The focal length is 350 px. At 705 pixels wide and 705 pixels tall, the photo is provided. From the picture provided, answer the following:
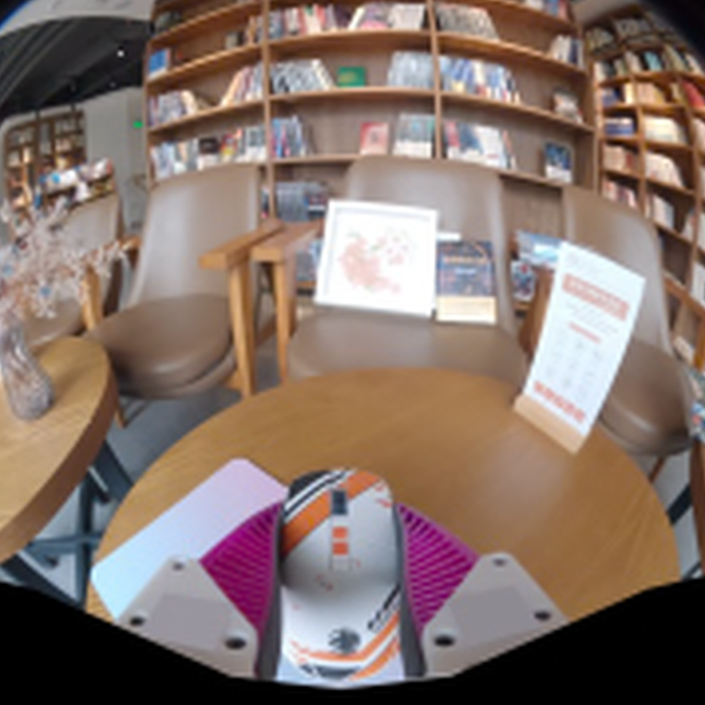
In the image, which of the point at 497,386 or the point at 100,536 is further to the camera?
the point at 100,536

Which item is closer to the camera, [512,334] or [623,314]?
[623,314]

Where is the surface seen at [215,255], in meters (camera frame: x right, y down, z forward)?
(-0.265, -0.193, 0.625)

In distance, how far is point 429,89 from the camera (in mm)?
1282

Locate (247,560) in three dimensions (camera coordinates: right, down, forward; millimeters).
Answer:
(-34, 68, 95)

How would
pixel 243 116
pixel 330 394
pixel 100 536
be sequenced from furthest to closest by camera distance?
pixel 243 116 > pixel 100 536 > pixel 330 394

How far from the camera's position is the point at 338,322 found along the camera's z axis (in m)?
0.795

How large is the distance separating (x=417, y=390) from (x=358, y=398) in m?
0.077

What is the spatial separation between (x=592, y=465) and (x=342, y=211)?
79.9 cm

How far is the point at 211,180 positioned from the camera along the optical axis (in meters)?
0.923

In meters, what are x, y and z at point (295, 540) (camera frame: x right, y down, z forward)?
(-0.022, 0.073, 0.120)

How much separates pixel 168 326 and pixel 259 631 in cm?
88.0

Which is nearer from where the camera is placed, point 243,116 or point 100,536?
point 100,536

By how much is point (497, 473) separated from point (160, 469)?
348mm

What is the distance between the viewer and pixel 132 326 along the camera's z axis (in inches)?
31.92

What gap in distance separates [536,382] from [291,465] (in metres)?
0.297

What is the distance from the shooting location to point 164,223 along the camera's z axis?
95.1 centimetres

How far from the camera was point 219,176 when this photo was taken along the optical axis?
3.014 feet

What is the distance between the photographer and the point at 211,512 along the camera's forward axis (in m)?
0.270

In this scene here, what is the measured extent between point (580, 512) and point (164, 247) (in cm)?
119.8

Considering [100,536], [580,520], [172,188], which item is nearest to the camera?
[580,520]

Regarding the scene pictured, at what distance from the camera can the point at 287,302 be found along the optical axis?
77.5 centimetres

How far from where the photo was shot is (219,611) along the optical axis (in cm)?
6.6
